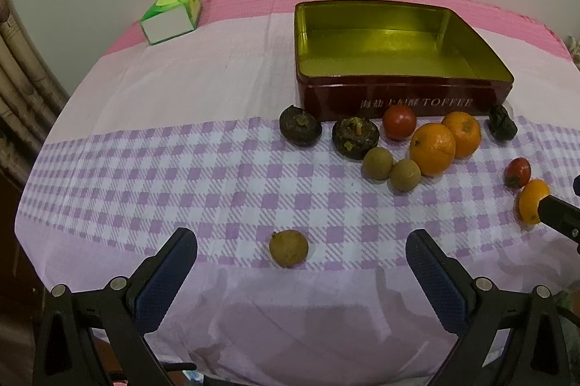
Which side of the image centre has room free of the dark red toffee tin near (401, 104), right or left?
left
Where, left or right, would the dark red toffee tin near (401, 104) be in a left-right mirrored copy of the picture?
left
